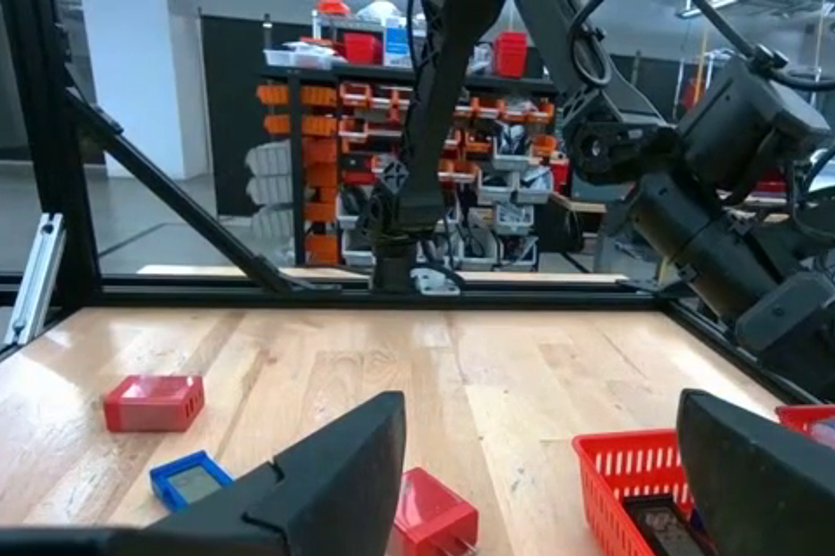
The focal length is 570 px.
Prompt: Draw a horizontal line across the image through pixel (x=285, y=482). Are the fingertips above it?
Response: yes

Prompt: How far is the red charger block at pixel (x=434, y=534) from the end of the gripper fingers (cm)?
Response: 22.5 centimetres

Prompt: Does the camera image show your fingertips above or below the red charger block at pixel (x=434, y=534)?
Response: above

